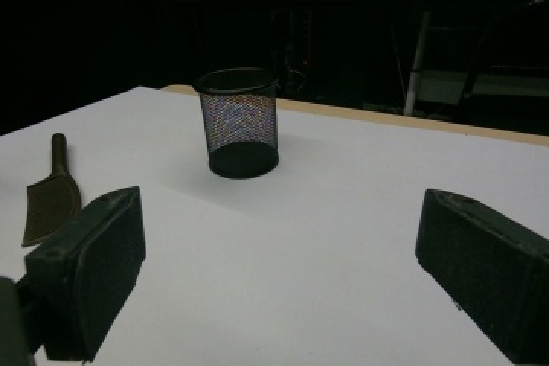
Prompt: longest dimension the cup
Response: 0.126 m

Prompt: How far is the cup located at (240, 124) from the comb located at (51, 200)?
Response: 0.211 m

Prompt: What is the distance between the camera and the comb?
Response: 0.342 m

